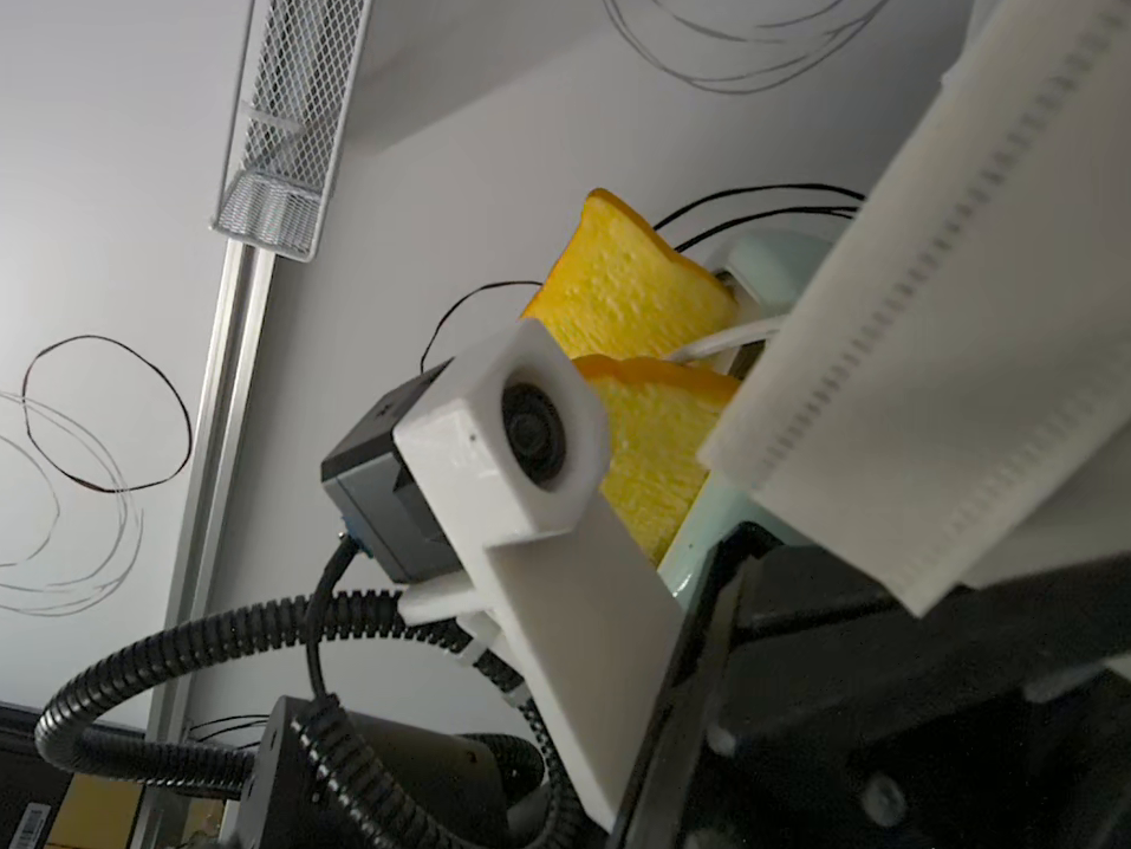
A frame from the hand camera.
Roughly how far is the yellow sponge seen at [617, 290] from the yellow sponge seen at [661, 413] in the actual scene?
0.070 meters
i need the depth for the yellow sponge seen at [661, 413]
0.320 meters
